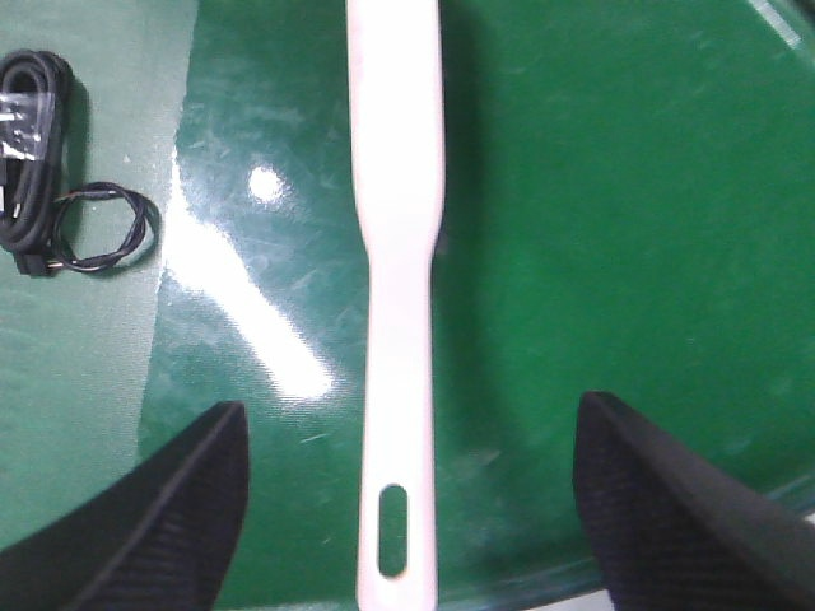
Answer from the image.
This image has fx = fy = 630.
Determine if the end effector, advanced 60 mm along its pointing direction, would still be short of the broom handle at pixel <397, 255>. yes
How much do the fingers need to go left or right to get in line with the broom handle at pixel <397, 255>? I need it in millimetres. 3 to the left
